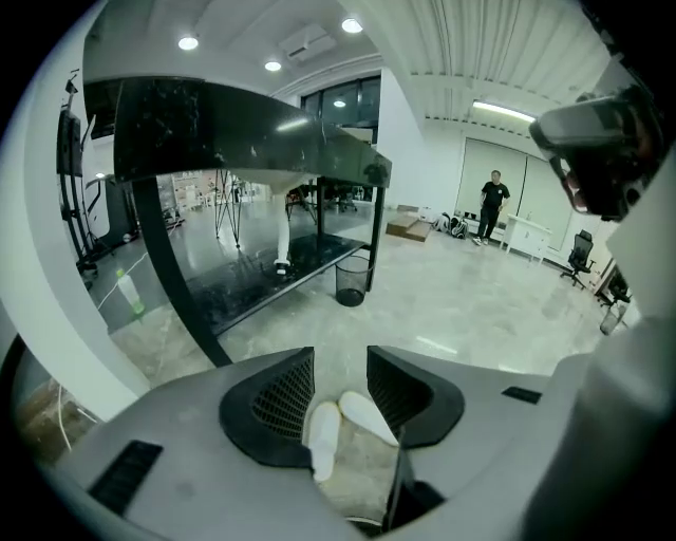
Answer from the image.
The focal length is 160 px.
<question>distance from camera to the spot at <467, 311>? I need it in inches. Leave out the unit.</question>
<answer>37</answer>
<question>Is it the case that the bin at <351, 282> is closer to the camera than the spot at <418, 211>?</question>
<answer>Yes.</answer>
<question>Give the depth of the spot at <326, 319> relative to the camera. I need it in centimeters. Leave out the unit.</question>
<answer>85</answer>
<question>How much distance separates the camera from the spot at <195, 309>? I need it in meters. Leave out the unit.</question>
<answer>0.23</answer>
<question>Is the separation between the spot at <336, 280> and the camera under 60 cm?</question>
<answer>No.</answer>
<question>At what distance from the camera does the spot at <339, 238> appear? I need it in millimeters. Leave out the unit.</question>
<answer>1035</answer>
